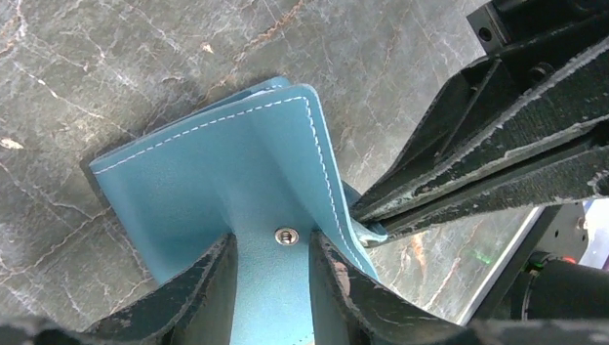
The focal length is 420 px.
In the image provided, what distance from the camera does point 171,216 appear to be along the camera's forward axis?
0.134 m

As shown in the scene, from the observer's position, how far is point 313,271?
4.84 inches

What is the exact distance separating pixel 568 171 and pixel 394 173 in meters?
0.056

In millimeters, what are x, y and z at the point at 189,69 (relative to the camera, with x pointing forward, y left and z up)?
(151, 42, 37)

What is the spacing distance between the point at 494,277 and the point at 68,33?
0.970 ft

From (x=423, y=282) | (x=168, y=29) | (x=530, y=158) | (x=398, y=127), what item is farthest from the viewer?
(x=423, y=282)

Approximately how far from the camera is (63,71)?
0.126 m

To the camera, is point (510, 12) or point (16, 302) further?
point (510, 12)

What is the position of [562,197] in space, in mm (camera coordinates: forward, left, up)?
(125, -73, -7)

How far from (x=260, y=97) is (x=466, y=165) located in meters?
0.065

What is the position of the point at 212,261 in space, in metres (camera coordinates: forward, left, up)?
(0.109, 0.024, -0.023)

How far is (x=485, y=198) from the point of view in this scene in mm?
132

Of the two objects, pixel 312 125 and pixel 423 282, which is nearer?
pixel 312 125

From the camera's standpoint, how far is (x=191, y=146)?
129 mm

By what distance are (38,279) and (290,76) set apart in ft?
0.394

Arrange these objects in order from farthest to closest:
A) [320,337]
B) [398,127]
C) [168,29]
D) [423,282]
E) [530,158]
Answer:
[423,282] → [398,127] → [168,29] → [530,158] → [320,337]

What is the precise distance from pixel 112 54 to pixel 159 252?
0.219ft

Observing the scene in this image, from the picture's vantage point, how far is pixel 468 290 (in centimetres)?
28.4

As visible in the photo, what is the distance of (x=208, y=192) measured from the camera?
135 mm

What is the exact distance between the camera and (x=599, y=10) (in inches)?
5.02

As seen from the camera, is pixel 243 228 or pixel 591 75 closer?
pixel 591 75

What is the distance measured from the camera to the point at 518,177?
0.415 ft

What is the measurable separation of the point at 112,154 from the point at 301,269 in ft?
0.249
